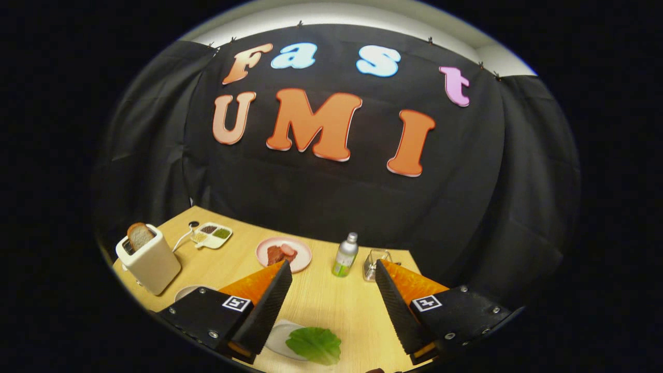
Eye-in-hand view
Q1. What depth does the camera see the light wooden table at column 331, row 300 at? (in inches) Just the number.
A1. 14.9

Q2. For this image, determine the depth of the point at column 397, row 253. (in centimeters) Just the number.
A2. 69.0

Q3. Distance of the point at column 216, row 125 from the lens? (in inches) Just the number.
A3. 26.9

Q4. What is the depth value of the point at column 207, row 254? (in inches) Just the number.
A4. 16.8

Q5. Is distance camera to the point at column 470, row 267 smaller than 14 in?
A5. nope

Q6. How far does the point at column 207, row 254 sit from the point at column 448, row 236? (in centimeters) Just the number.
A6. 104.0

